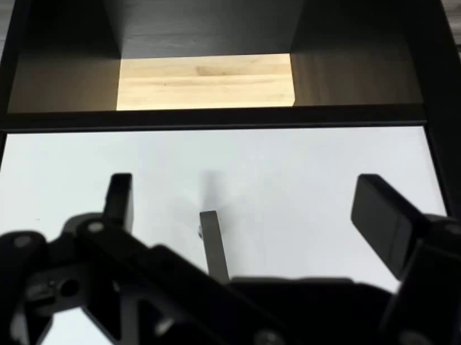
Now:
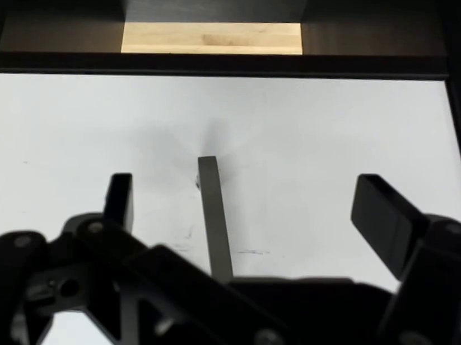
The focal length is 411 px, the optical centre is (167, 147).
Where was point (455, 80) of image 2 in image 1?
[432, 125]
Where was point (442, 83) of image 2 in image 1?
[421, 129]
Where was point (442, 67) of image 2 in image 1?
[420, 113]
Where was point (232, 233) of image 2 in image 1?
hidden
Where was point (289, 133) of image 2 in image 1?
[283, 181]
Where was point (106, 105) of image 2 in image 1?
[111, 161]
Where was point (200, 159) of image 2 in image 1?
[201, 213]
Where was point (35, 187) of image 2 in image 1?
hidden
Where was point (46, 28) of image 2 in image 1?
[49, 82]
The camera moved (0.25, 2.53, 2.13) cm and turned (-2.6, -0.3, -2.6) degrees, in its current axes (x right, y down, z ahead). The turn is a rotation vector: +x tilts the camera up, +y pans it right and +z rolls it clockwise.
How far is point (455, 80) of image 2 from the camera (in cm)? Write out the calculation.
In image 1: (432, 125)
Lens distortion: small
With the camera's turn undone = (432, 125) rotated by (2.6, 0.3, 2.6) degrees = (437, 118)
Disparity in y = 118 - 80 = 38 px
Pixels from centre = 118 - 147 = -29 px
Depth = (focal length · move down - pixels from centre · move ahead) / disparity = (411 · 2.53 - (-29) · 2.13) / 38 = (1039.83 - (-61.77)) / 38 = 1101.6 / 38 = 29.0 cm
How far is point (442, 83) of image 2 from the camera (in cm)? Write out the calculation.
In image 1: (421, 129)
Lens distortion: small
With the camera's turn undone = (421, 129) rotated by (2.6, 0.3, 2.6) degrees = (426, 122)
Disparity in y = 122 - 83 = 39 px
Pixels from centre = 122 - 147 = -25 px
Depth = (focal length · move down - pixels from centre · move ahead) / disparity = (411 · 2.53 - (-25) · 2.13) / 39 = (1039.83 - (-53.25)) / 39 = 1093.08 / 39 = 28.0 cm
